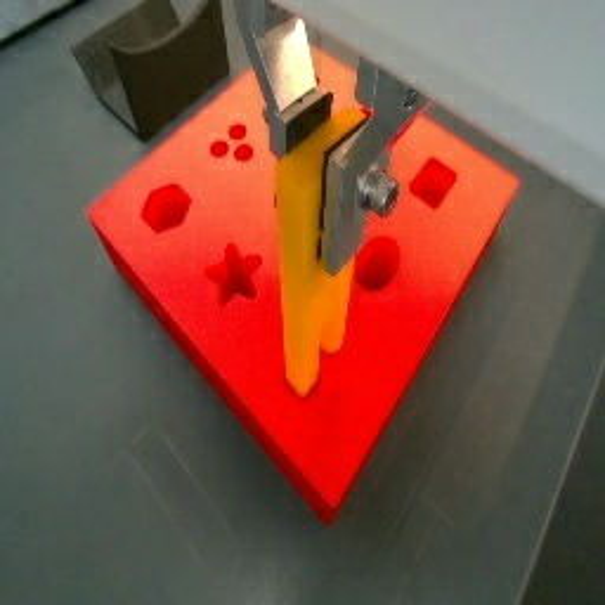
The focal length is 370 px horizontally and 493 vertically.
Query: Let me know the depth of the surface at column 154, row 528. Reply in plain English.
Result: 22.8 centimetres, roughly.
Query: What depth would a depth sensor at the camera report for the surface at column 192, row 379? Reply in plain English.
Result: Around 26.7 centimetres.
Query: From this vantage point, how far off is the surface at column 79, row 230? Reply in plain English.
Result: The depth is 32.3 centimetres.
Query: Where along the depth axis is the surface at column 315, row 530, counting from the camera? Reply in plain English.
Result: 22.7 centimetres, roughly.
Query: Straight-line distance, the surface at column 518, row 443 to the surface at column 315, row 530? Reply in plain English.
Result: approx 14.4 centimetres
